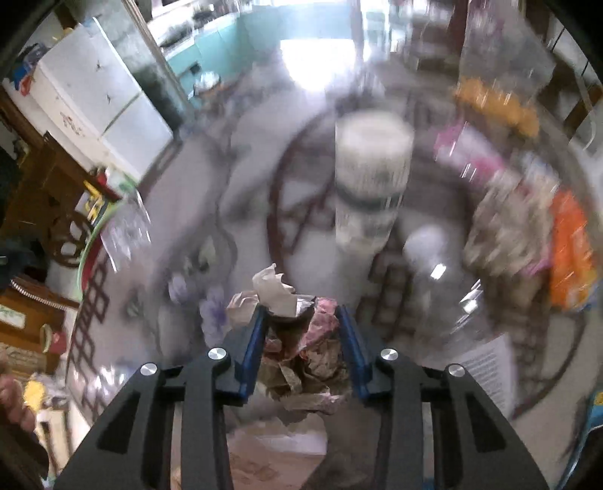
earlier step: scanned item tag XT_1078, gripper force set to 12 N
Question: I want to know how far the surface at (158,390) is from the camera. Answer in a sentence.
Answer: It's 6cm away.

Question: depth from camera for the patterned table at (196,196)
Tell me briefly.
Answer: Around 24cm.

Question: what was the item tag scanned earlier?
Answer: XT_1078

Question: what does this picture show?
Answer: a gripper closing on a crumpled wad of paper above a cluttered patterned table in a home.

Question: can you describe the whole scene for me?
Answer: a black and blue gripper is holding a crumpled piece of brownish paper over a round table with a dark lattice pattern. the table also has a white cup-like container, a clear plastic bottle and some colorful wrappers and bags on it. behind it there's a white fridge, wooden furniture and a teal area in the background.

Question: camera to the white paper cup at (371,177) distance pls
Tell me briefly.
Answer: Close to 13cm.

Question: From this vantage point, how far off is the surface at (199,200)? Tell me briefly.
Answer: Looks like 24cm.

